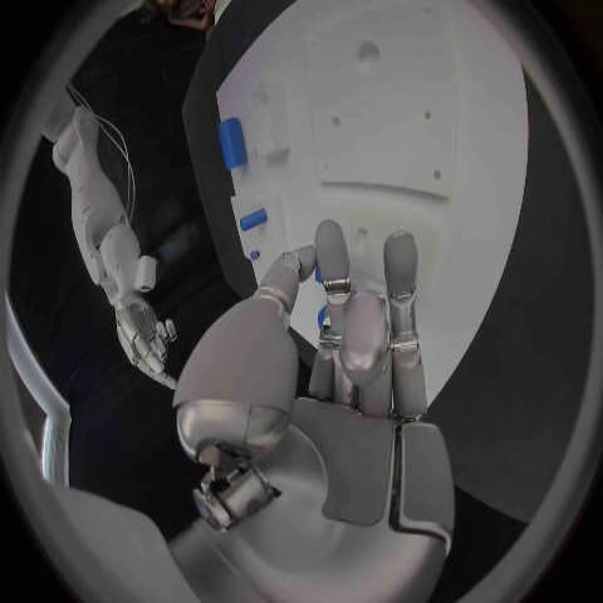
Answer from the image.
**Question:** How far is the board at 377,140 to pixel 431,180, in m? Answer in a sentence.
**Answer:** As the crow flies, the board at 377,140 to pixel 431,180 is 0.043 m.

**Question:** How far is pixel 412,185 to pixel 353,133, in m? Answer in a sentence.
**Answer:** As the crow flies, pixel 412,185 to pixel 353,133 is 0.053 m.

**Question:** How far is pixel 313,302 to pixel 359,158, in m? Answer in a sentence.
**Answer:** As the crow flies, pixel 313,302 to pixel 359,158 is 0.170 m.

**Question:** How far is pixel 451,244 to pixel 307,319, in m? Answer in a sentence.
**Answer:** As the crow flies, pixel 451,244 to pixel 307,319 is 0.230 m.

